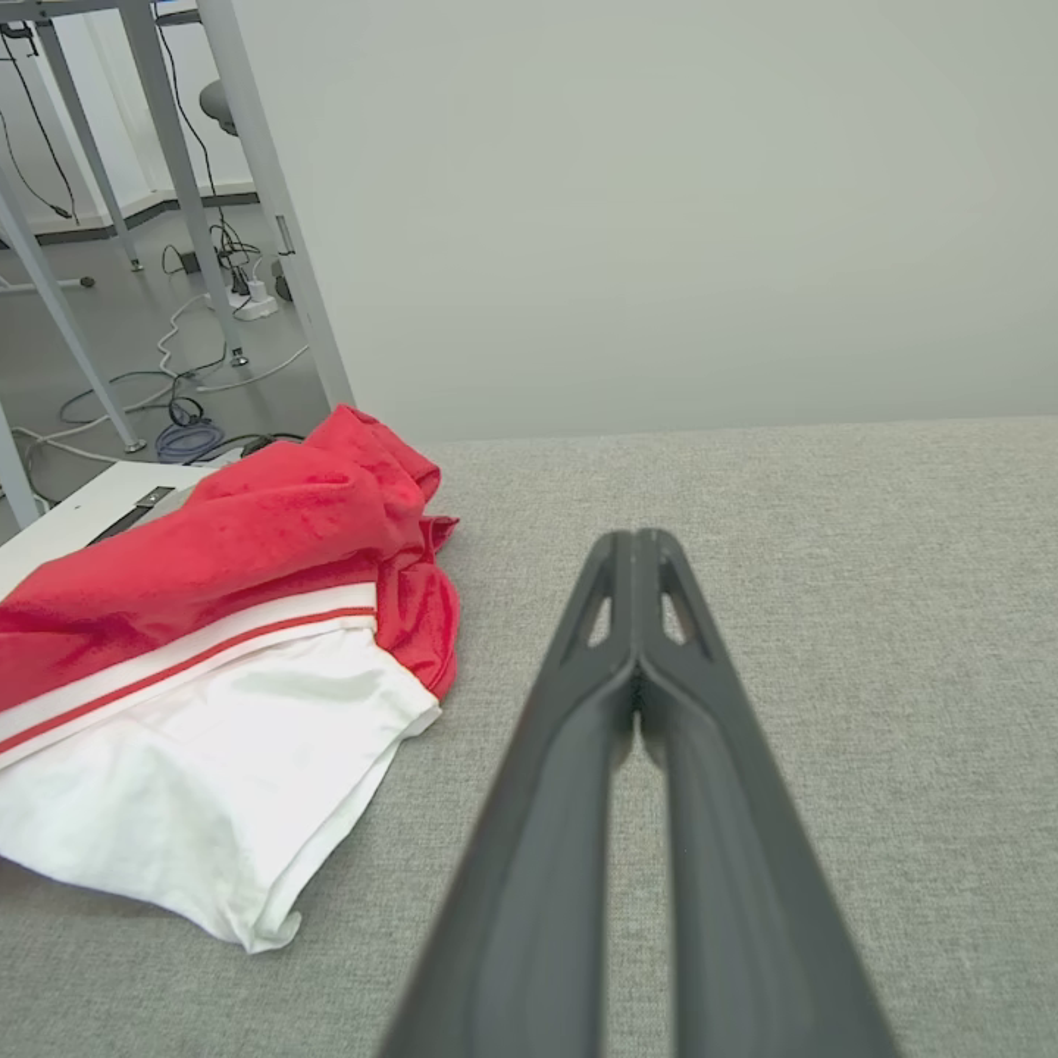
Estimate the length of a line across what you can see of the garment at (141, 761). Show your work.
Actual span ~ 13.7 cm
Edges: (61, 558), (210, 932)
Span in pixels = sqrt((210 - 61)**2 + (932 - 558)**2) = 403 px
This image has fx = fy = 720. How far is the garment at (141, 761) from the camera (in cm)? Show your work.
Distance from the camera = focal length * actual span / span in pixels = 720 * 13.7 / 403 = 24.5 cm
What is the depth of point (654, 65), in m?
0.53
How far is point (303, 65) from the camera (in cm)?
55.4
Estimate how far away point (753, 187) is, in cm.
58.1
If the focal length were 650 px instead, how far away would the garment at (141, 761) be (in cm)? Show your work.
Distance from the camera = focal length * actual span / span in pixels = 650 * 13.7 / 403 = 22.1 cm
